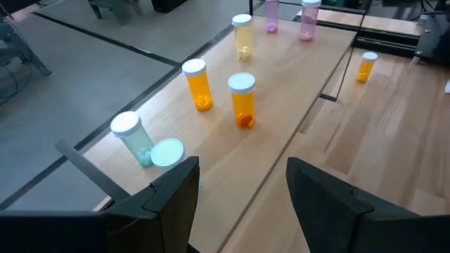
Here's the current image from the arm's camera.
Input: Could you tell me the side and height adjustment to line the gripper up with the yellow medicine bottle located at (194,66)?
Output: 1.8 inches left, 1.3 inches up
Input: Still short of the yellow medicine bottle located at (194,66) after the jaws advance 5 inches straight ahead? Write 1 for yes and 0 for no.
Output: 1
